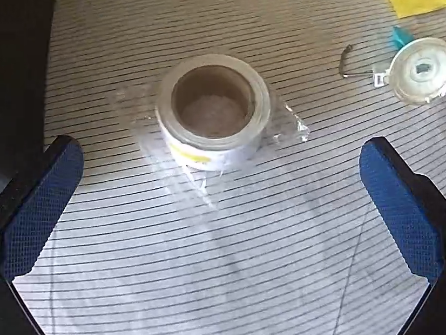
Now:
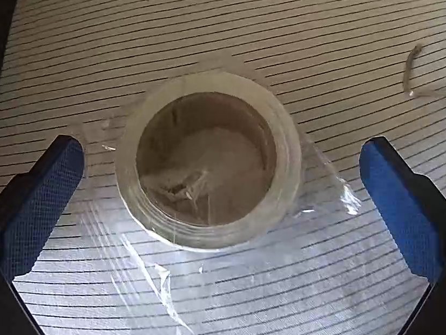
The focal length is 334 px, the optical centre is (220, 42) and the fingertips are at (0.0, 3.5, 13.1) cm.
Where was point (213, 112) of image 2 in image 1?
[212, 81]
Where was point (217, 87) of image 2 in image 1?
[217, 62]
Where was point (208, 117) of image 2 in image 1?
[208, 86]
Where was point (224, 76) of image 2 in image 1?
[220, 56]
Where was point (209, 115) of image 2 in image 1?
[209, 84]
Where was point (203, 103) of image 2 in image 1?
[207, 74]
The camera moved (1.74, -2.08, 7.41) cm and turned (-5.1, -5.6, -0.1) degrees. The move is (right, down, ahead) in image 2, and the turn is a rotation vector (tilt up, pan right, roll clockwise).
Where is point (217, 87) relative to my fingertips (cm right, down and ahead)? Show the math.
Match in image 1: (217, 62)
Lens distortion: small
Without the rotation = (217, 62) rotated by (5.1, 5.6, 0.1) degrees = (250, 32)
Parallax in y = 32 - 87 = -55 px
Pixels from centre = 32 - 42 = -10 px
Depth = (focal length * move down - pixels from centre * move ahead) / parallax = (334 * (-2.08) - (-10) * 7.41) / (-55) = (-694.72 - (-74.1)) / (-55) = -620.62 / (-55) = 11.3 cm
Right of the camera = (x - centre x) * depth / focal length = (217 - 220) * 11.3 / 334 = -0.1 cm
Down from the camera = (y - centre y) * depth / focal length = (87 - 42) * 11.3 / 334 = 1.5 cm
Offset = (right, down, depth) - fingertips = (-0.1, 1.5, 11.3) - (0.0, 3.5, 13.1) = (-0.1, -2.0, -1.8) cm
Between the fingers? no
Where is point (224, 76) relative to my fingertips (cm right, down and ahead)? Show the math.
Match in image 1: (220, 56)
Lens distortion: small
Without the rotation = (220, 56) rotated by (5.1, 5.6, 0.1) degrees = (253, 26)
Parallax in y = 26 - 76 = -50 px
Pixels from centre = 26 - 42 = -16 px
Depth = (focal length * move down - pixels from centre * move ahead) / parallax = (334 * (-2.08) - (-16) * 7.41) / (-50) = (-694.72 - (-118.56)) / (-50) = -576.16 / (-50) = 11.5 cm
Right of the camera = (x - centre x) * depth / focal length = (224 - 220) * 11.5 / 334 = 0.1 cm
Down from the camera = (y - centre y) * depth / focal length = (76 - 42) * 11.5 / 334 = 1.2 cm
Offset = (right, down, depth) - fingertips = (0.1, 1.2, 11.5) - (0.0, 3.5, 13.1) = (0.1, -2.3, -1.6) cm
Between the fingers? no
